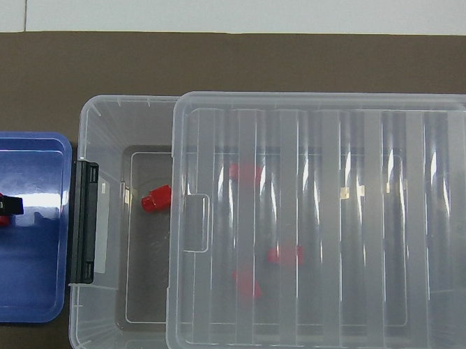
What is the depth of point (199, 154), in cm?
69.5
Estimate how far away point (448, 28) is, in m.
0.905
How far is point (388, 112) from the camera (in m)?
0.702
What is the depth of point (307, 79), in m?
0.889
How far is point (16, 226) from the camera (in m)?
0.850
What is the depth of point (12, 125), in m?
0.879
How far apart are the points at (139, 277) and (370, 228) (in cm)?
40.4
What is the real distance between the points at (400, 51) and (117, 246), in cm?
63.6
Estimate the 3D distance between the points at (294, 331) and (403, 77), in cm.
53.7
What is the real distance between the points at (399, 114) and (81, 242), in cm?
50.0
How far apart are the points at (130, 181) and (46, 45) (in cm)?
30.3
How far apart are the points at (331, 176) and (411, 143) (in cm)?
12.7
